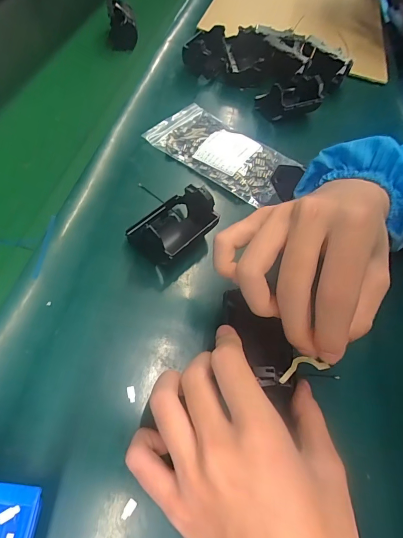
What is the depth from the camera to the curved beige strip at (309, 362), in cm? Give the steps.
Edge pixels: (278, 381), (329, 364)
Actual size across the line of sight ≈ 3.4 cm
Apparent size = √((329 − 278)² + (381 − 364)²) = 54 px
Focal length ≈ 330 px
Depth = focal length × actual size ÷ apparent size = 330 × 3.4 ÷ 54 = 20.8 cm
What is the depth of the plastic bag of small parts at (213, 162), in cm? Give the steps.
Edge pixels: (151, 127), (279, 201)
Actual size across the line of sight ≈ 16.1 cm
Apparent size = √((279 − 151)² + (201 − 127)²) = 148 px
Depth = focal length × actual size ÷ apparent size = 330 × 16.1 ÷ 148 = 35.9 cm
